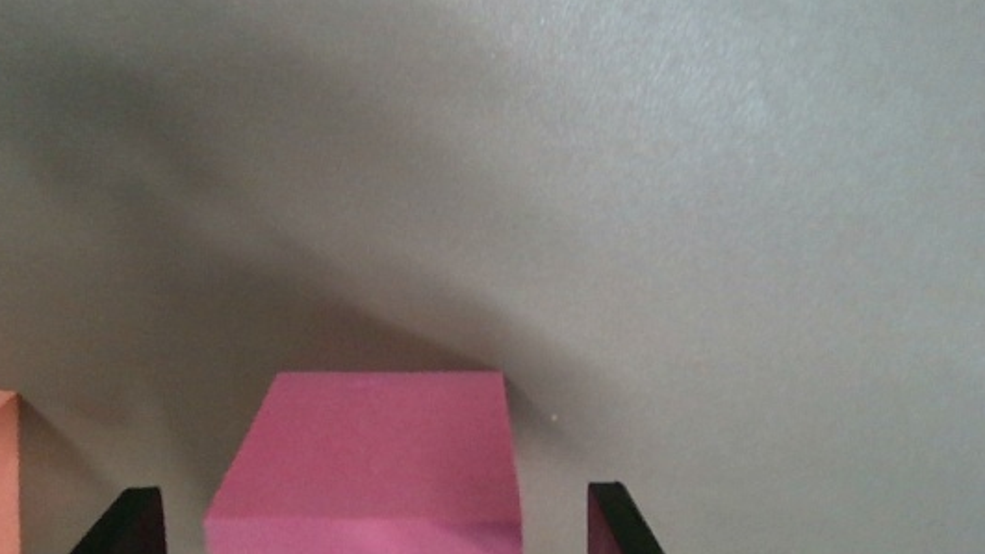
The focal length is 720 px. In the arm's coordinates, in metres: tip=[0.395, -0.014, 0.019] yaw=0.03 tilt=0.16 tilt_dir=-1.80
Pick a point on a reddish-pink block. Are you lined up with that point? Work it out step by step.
Reddish-pink block: at (364, 517)
Where the gripper would land: (377, 493)
Gap right in the image ~ 0.001 m
Gap up in the image ~ 0.019 m (as if seen from straight overhead; perspective puts the point's pixel below the landing spot)
Image right, in the arm's axes = (cos(yaw), sin(yaw)) = (cos(0.03), sin(0.03)) = (1.000, 0.030)
Image up, in the arm's axes = (-sin(yaw), cos(yaw)) = (-0.030, 1.000)
Move = gap right * image right + gap up * image up = 0.001 * (1.000, 0.030) + 0.019 * (-0.030, 1.000) = (0.000, 0.019) m
Goal = tip + move = (0.395, -0.014) + (0.000, 0.019) = (0.395, 0.005) m
Distance to move = sqrt(0.000**2 + 0.019**2) = 0.019 m
Lined up (within 0.02 m)? 0.019 < 0.02, so yes
